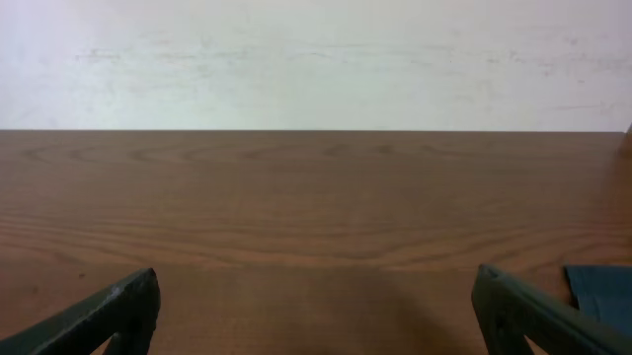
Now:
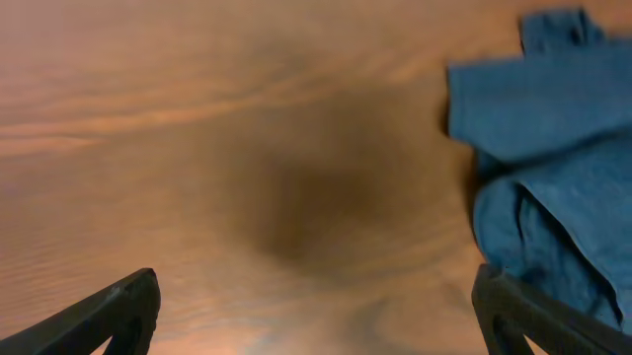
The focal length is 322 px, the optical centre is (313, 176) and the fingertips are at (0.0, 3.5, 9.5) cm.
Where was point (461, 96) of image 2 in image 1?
[587, 291]
